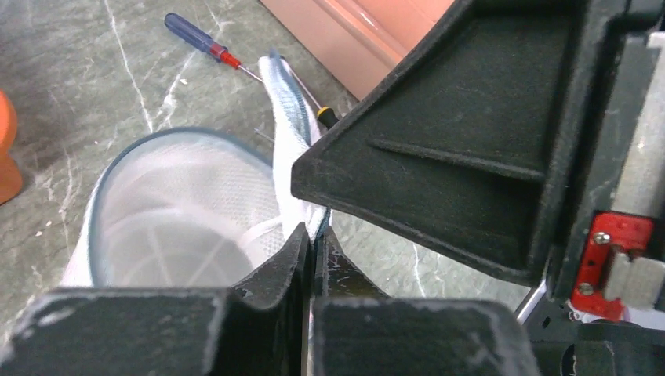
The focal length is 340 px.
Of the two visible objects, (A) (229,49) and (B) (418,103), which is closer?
(B) (418,103)

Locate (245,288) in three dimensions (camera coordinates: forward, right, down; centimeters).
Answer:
(7.8, -2.0, 2.3)

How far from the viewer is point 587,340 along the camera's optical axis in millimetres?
283

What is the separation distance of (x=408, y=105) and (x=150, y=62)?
393 mm

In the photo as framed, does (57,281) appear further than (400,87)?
Yes

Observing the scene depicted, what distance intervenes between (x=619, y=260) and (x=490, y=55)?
0.165 feet

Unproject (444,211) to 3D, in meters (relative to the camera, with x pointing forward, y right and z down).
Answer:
(0.091, 0.030, 0.006)

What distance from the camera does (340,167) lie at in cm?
10.7

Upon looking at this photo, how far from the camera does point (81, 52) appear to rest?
0.366 meters

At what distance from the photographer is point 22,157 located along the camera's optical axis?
0.310 m

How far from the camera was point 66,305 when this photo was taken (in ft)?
0.109

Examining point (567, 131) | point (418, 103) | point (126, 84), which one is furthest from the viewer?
point (126, 84)

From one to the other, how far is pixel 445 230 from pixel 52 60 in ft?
1.456

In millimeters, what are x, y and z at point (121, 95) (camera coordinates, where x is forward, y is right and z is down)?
(361, -226, -101)

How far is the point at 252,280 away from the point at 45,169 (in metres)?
0.338

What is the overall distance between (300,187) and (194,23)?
0.407 meters

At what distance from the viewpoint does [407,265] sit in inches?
15.01

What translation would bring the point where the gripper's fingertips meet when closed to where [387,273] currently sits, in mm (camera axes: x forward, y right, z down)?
(222, 67, 74)

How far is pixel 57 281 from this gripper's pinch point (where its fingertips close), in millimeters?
267

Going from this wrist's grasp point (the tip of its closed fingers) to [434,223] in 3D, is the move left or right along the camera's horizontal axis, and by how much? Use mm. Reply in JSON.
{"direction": "right", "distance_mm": 34}

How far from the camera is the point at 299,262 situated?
9.7 cm

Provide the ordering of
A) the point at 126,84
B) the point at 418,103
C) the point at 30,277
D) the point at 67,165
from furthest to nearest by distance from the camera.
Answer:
1. the point at 126,84
2. the point at 67,165
3. the point at 30,277
4. the point at 418,103

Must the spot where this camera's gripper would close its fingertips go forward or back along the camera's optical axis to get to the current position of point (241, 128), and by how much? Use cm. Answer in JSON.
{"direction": "forward", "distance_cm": 23.8}

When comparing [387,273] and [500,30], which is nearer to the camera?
[500,30]

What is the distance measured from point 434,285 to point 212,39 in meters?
0.401

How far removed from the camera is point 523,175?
0.238ft

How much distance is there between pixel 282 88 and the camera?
0.471 ft
